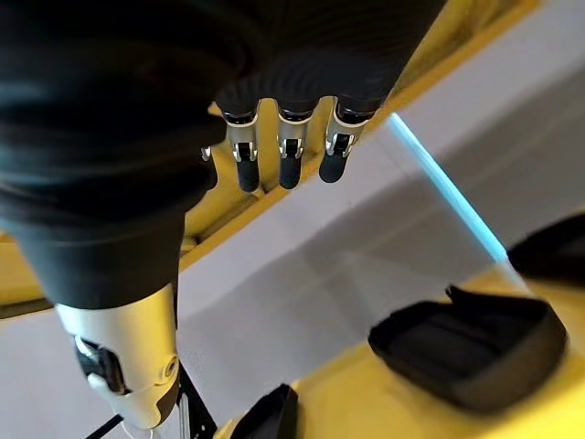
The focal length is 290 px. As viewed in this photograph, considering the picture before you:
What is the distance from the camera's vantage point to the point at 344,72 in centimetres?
8.0

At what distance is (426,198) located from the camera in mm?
820

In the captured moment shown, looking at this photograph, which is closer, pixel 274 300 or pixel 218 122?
pixel 218 122

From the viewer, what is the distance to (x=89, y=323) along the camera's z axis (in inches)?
2.82

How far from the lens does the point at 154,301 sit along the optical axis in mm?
75

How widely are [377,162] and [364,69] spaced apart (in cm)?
83.2

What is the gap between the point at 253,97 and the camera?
94 mm

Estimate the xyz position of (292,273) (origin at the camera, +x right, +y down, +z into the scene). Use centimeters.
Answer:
(4.3, 12.3, 88.6)

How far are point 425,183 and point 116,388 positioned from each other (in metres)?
0.895

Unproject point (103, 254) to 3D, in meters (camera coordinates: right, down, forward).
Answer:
(-0.036, 0.004, 0.060)

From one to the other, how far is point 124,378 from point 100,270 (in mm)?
37

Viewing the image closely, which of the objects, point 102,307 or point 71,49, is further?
point 102,307

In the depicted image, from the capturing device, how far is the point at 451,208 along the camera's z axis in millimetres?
806

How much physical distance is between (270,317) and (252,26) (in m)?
0.894

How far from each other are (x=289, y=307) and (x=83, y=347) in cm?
83.6

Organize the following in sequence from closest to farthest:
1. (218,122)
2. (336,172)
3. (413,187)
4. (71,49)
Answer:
(71,49)
(218,122)
(336,172)
(413,187)

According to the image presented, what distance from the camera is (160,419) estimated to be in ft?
0.313

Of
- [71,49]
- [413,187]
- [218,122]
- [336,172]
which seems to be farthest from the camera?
[413,187]

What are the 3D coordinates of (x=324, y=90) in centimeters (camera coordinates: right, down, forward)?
(1.4, -4.4, 8.8)

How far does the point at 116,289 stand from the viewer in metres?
0.067

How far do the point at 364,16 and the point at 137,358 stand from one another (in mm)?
101

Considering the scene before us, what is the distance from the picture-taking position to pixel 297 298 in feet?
2.886
